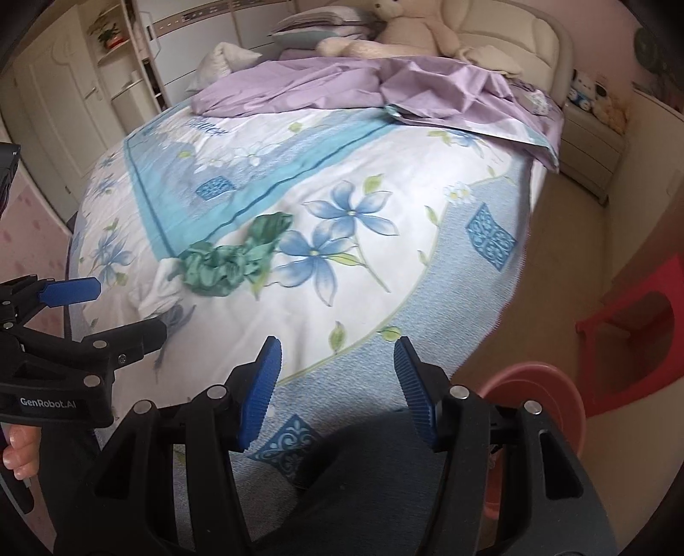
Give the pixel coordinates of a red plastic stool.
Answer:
(637, 324)

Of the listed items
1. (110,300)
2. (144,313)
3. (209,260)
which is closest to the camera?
(144,313)

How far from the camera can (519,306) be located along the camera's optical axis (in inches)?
14.69

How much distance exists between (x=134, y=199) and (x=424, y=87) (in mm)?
796

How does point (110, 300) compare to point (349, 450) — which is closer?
point (349, 450)

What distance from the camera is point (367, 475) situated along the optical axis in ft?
0.51

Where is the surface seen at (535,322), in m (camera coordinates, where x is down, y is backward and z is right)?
(0.091, -0.403, 0.391)

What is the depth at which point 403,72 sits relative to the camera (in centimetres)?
51.8

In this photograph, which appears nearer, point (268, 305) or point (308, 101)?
point (268, 305)

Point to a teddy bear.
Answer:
(406, 30)

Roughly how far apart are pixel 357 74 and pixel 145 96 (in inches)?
79.92

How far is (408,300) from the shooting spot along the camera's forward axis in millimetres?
317

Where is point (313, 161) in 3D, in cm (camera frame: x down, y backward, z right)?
(-22.0, -46.7, -4.2)

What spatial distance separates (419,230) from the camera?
35.2 cm

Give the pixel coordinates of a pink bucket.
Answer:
(558, 406)

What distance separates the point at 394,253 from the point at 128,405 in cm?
39.9

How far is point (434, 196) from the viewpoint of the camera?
38.2cm

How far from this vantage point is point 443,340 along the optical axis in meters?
0.32

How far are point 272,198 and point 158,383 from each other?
0.32m

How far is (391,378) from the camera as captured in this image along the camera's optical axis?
291 millimetres
